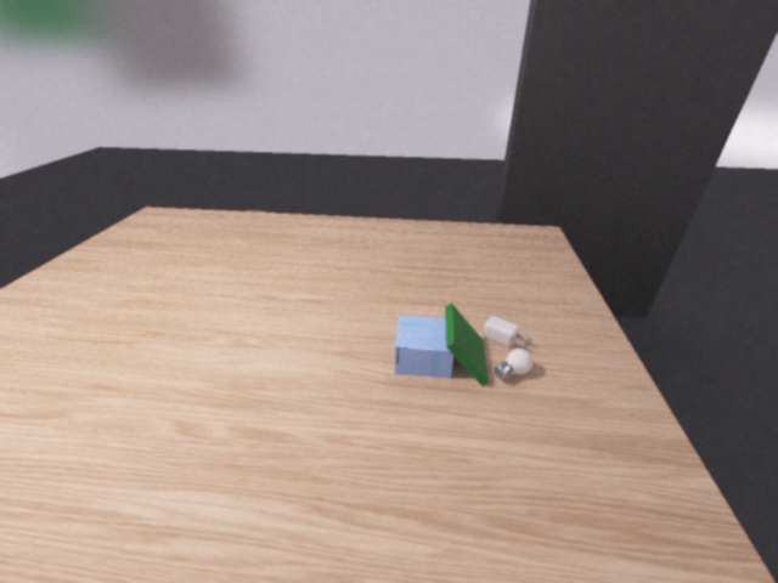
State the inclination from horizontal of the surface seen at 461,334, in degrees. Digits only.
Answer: 51
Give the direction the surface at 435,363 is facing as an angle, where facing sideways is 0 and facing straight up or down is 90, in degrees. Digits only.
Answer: 0
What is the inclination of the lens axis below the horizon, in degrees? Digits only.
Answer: 33
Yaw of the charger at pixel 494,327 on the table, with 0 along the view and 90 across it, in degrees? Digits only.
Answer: 52
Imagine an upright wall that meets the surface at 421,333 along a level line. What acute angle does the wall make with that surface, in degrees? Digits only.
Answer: 90
